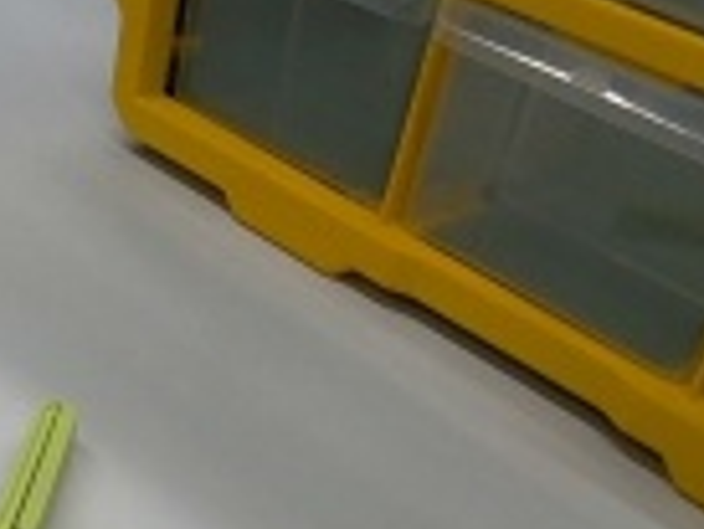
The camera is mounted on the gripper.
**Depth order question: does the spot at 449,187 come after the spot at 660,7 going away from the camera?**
yes

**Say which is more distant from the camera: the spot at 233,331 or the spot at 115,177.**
the spot at 115,177

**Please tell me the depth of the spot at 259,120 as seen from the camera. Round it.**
17 in

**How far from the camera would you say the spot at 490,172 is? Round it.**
14 in

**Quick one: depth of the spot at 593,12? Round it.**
13 in

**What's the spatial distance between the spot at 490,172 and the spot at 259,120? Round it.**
4 in

